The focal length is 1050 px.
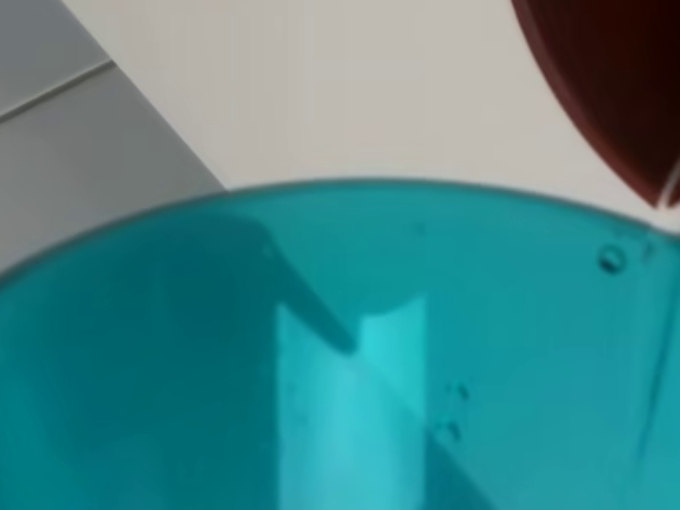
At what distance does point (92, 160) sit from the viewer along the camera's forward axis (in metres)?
0.56

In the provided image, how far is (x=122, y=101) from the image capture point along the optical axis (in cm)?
57.9

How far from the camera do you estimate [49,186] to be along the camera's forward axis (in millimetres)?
553

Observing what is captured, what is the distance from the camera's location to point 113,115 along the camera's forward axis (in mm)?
575

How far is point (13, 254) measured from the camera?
0.54 m
